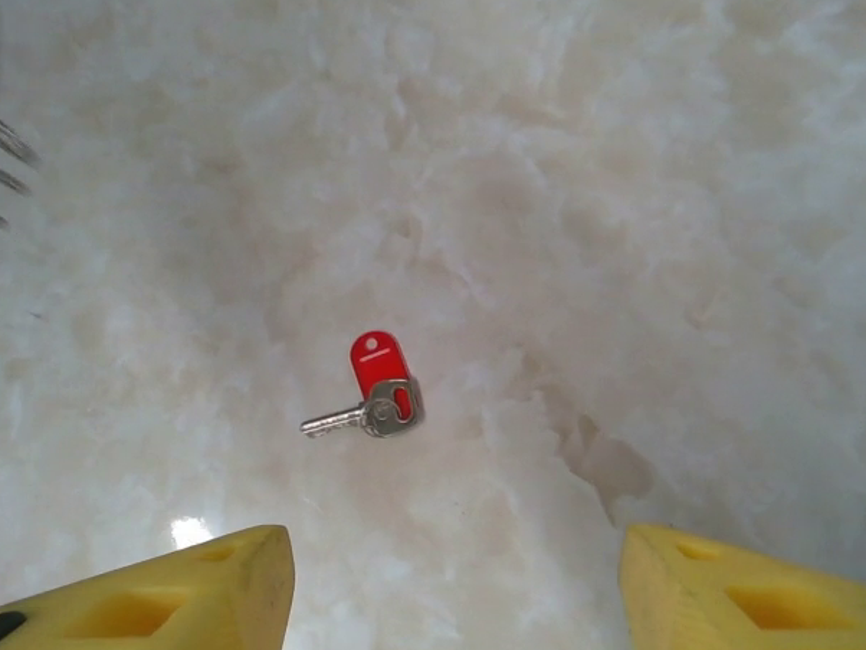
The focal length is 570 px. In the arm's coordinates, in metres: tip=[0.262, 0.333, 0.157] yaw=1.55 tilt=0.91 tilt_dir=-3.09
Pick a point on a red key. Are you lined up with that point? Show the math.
Red key: pixel (377, 360)
Going straight down, the gripper lands at: (488, 587)
Error right in the picture ~ -0.047 m
Error up in the picture ~ 0.095 m
Picture right, in the arm's axes = (cos(yaw), sin(yaw)) = (cos(1.55), sin(1.55)) = (0.021, 1.000)
Picture up, in the arm's axes = (-sin(yaw), cos(yaw)) = (-1.000, 0.021)
Move = error right * picture right + error up * picture up = -0.047 * (0.021, 1.000) + 0.095 * (-1.000, 0.021) = (-0.096, -0.045) m
Goal = tip + move = (0.262, 0.333) + (-0.096, -0.045) = (0.166, 0.288) m
Distance to move = sqrt((-0.096)**2 + (-0.045)**2) = 0.106 m
Lined up (within 0.02 m)? 0.106 >= 0.02, so no
